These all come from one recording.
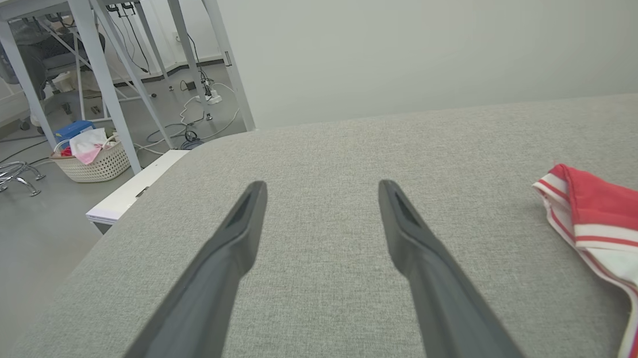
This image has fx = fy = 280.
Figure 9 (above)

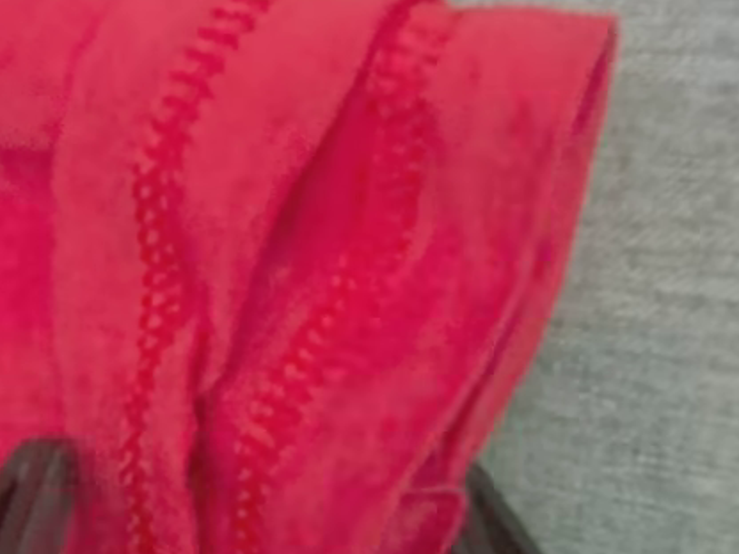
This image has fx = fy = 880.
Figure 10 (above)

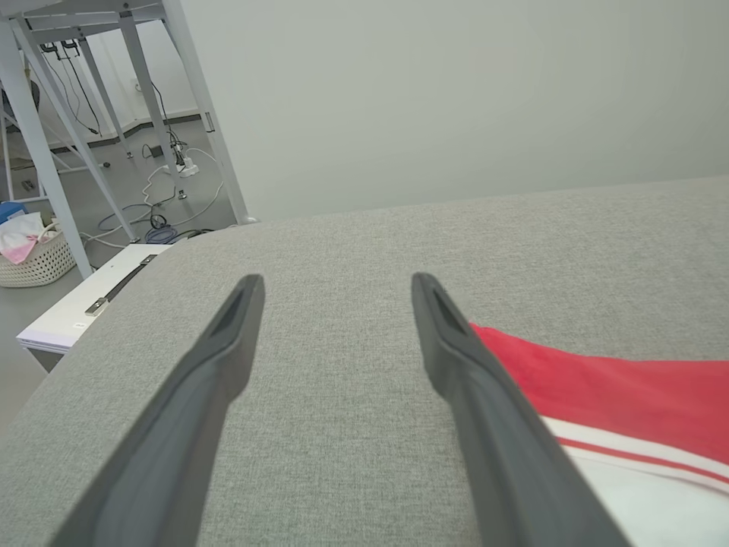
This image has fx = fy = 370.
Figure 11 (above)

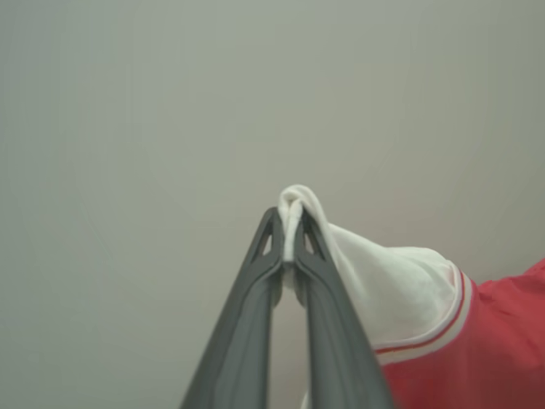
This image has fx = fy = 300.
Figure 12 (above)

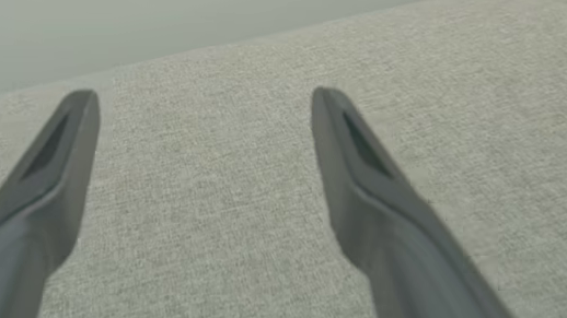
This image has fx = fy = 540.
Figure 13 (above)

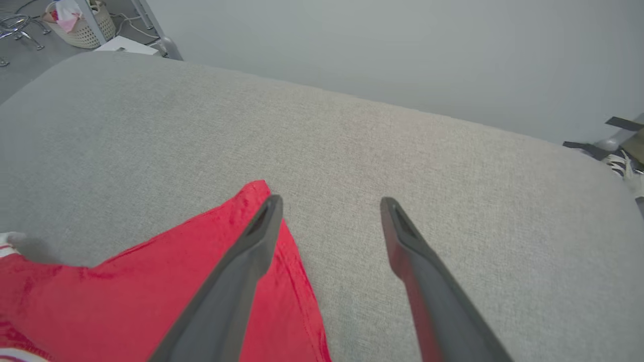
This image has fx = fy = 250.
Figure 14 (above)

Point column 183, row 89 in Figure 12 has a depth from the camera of 29.2 centimetres.
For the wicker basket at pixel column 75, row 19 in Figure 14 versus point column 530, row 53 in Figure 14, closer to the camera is point column 530, row 53 in Figure 14.
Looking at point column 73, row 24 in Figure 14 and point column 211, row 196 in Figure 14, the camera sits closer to point column 211, row 196 in Figure 14.
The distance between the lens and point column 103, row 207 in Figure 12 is 30.0 centimetres.
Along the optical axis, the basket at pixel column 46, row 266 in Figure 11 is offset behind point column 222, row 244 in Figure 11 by 64.0 centimetres.
